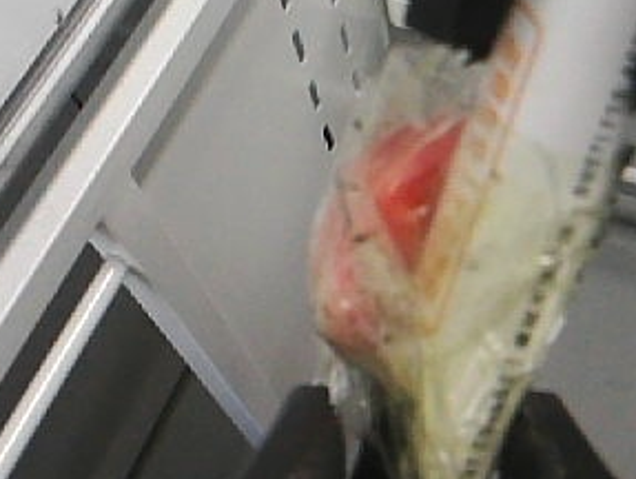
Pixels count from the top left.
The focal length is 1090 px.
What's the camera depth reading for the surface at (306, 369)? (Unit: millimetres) 698
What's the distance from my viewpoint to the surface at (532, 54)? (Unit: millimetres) 92
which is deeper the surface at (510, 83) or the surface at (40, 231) surface at (40, 231)
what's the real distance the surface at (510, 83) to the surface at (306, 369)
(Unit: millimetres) 611
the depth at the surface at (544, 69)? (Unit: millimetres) 92
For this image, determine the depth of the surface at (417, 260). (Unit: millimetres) 103
